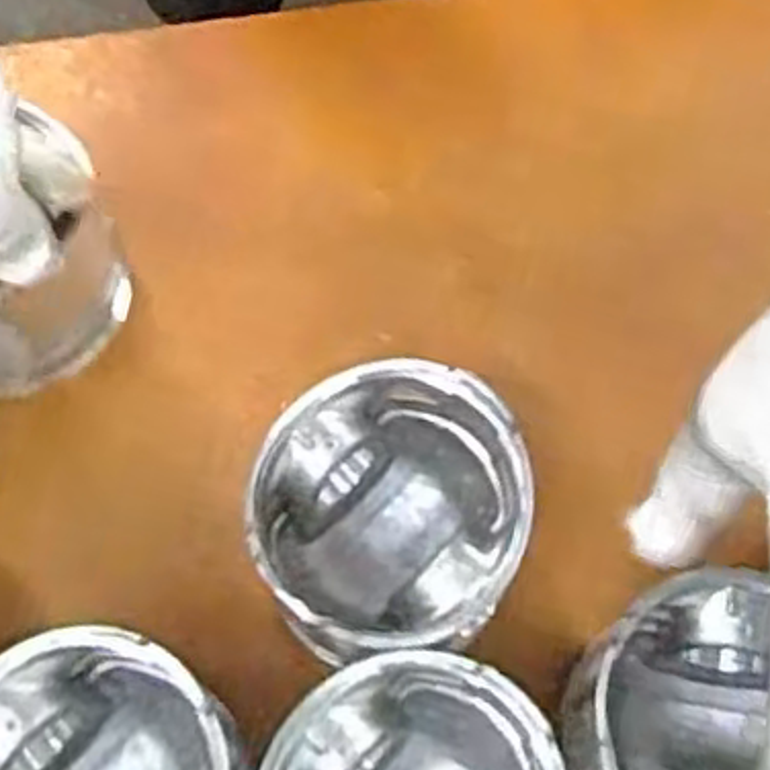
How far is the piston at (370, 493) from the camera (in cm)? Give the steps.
Opposite edges: (390, 358), (388, 652)
Actual size ≈ 9.9 cm
Apparent size = √((390 − 388)² + (652 − 358)²) = 294 px
Focal length ≈ 1230 px
Depth = focal length × actual size / apparent size = 1230 × 9.9 / 294 = 41.4 cm
